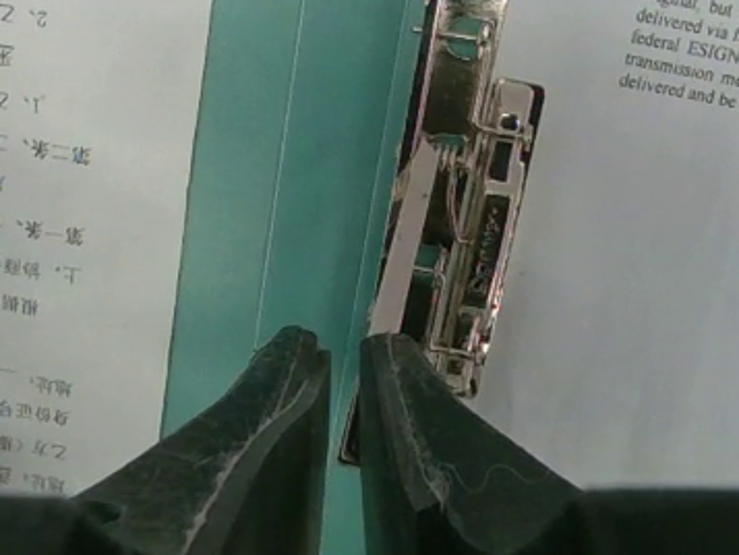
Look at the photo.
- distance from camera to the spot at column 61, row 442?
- 20.6 cm.
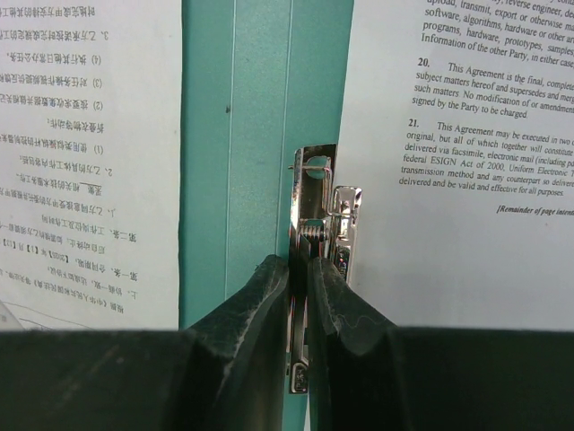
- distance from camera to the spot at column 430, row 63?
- 14.0 cm.
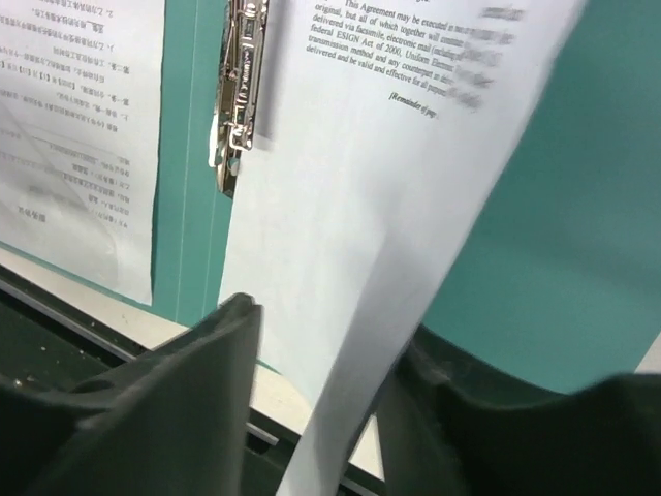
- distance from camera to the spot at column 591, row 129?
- 18.5 cm.
